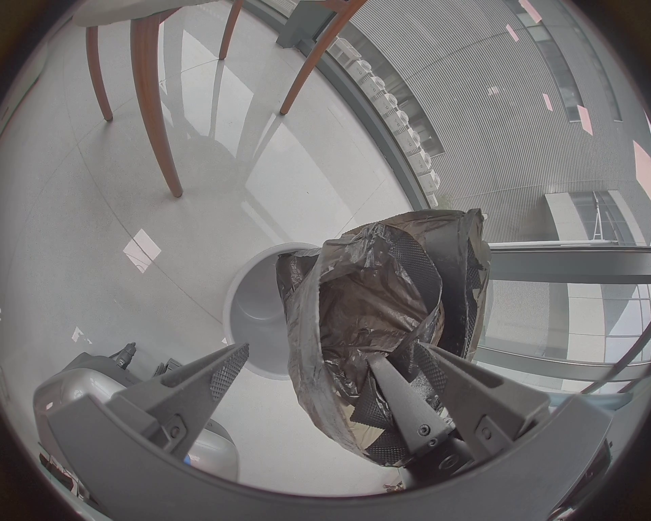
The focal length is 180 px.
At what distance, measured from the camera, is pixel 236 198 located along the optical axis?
1.324 ft

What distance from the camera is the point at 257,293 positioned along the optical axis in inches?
17.64

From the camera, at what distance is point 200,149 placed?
1.124ft

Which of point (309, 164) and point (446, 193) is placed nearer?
point (309, 164)

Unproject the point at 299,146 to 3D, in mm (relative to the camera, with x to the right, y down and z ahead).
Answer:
(-80, -367, 497)

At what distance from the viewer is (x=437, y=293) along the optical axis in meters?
0.095

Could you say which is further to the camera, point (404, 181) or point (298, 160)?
point (404, 181)

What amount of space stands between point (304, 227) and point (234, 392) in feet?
1.702

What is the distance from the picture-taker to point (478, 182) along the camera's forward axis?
0.589 meters

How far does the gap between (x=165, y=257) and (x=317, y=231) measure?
0.414m

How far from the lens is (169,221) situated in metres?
0.313

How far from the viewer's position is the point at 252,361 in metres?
0.229

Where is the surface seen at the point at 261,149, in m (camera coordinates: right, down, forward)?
(-0.180, -0.317, 0.432)

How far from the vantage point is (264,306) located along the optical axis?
1.479ft

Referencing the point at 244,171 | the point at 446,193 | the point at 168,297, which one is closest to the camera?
the point at 168,297

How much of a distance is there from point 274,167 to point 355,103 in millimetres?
513

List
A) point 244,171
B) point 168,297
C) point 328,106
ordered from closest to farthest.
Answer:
point 168,297 < point 244,171 < point 328,106

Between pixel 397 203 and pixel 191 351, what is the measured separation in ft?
3.058

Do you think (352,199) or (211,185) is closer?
(211,185)

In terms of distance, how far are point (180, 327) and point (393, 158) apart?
0.982 m

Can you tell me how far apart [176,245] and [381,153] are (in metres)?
0.854

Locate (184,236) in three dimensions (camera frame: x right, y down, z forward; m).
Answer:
(-0.321, -0.055, 0.335)

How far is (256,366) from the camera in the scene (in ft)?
0.723
